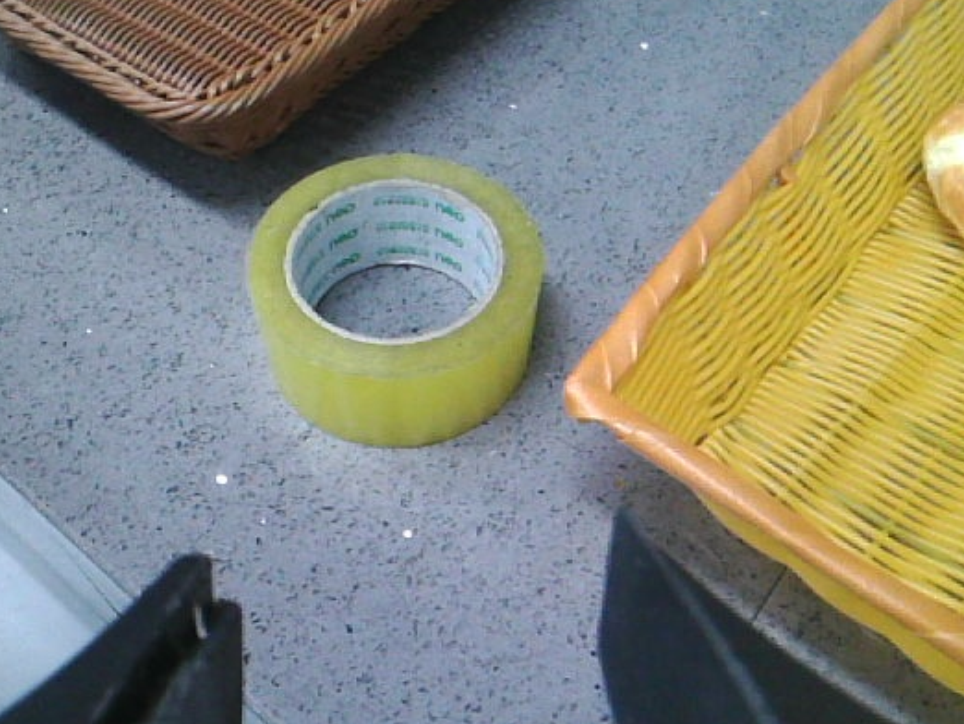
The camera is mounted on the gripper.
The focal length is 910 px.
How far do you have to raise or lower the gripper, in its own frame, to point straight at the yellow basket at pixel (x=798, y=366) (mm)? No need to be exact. 52 mm down
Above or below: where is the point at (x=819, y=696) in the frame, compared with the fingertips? below
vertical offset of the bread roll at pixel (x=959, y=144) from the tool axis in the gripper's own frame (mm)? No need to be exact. 24 mm up
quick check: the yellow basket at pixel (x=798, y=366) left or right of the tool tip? right
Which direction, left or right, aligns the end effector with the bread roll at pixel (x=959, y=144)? right
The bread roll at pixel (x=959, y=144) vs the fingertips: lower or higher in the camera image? higher
